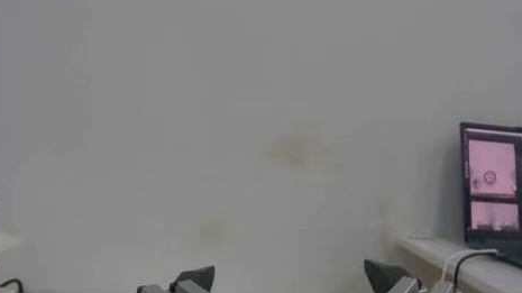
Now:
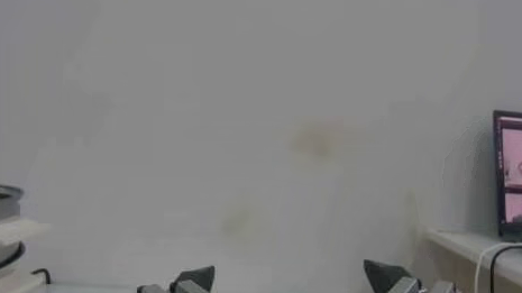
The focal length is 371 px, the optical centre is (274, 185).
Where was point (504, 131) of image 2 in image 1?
[470, 142]
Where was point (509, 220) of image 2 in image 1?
[474, 227]
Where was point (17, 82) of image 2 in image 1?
out of view
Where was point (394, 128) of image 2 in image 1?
[367, 138]
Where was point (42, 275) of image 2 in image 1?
[13, 286]
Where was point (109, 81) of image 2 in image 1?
[84, 90]
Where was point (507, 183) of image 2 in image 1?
[473, 192]
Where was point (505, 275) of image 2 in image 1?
[468, 281]
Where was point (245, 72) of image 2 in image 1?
[221, 82]
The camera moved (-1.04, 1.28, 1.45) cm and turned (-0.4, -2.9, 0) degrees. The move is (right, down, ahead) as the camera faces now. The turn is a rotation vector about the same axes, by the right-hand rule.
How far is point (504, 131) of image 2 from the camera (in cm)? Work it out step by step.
Match in image 1: (470, 142)
Lens distortion: small
Without the rotation = (470, 142) rotated by (0.4, 2.9, 0) degrees = (495, 138)
Disparity in x = 495 - 504 = -9 px, too small to triangulate
Depth by eye ≈ 72.9 cm
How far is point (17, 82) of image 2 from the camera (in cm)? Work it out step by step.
Match in image 1: out of view, so can't triangulate
Depth by eye ≈ 72.6 cm
